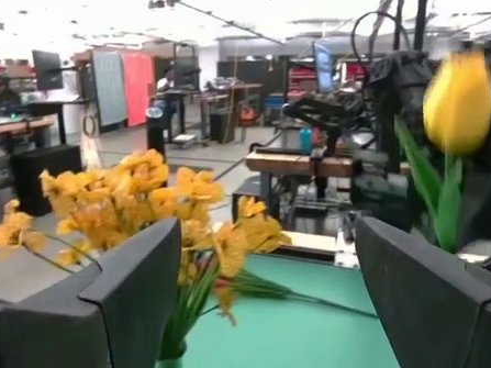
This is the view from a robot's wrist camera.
<question>How much farther forward along the gripper's pointing direction is the long leaf at column 425, row 175 than the fingertips? Round it. Say it as you would aloud.</question>
<answer>Nineteen centimetres</answer>
<question>Alignment to the yellow tulip at column 459, row 92, two components please: lateral and vertical. Round it. Say it as you would aloud.</question>
<answer>Seventeen centimetres right, two centimetres up</answer>
<question>What is the forward (approach-axis) distance from the jaw tips to the yellow tulip at column 459, row 92? Round it. Say it as you would aloud.</question>
<answer>Twenty centimetres</answer>
<question>Sideways, where's the long leaf at column 425, row 175 compared to the fingertips? Round it. Say it as you would aloud.</question>
<answer>Fifteen centimetres right</answer>
